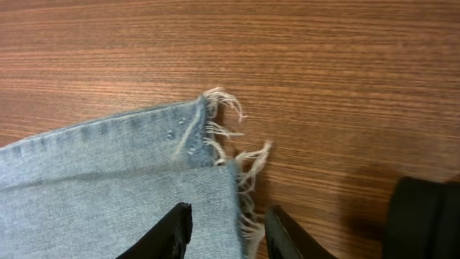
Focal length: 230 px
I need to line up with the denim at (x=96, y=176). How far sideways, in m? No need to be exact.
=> 0.09 left
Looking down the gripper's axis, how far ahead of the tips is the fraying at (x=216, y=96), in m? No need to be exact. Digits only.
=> 0.07
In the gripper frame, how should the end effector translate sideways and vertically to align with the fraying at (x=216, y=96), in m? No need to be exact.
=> 0.01 left and 0.03 up
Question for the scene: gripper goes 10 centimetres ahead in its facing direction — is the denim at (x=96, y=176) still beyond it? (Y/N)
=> N
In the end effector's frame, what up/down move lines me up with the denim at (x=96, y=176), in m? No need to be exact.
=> 0.03 down
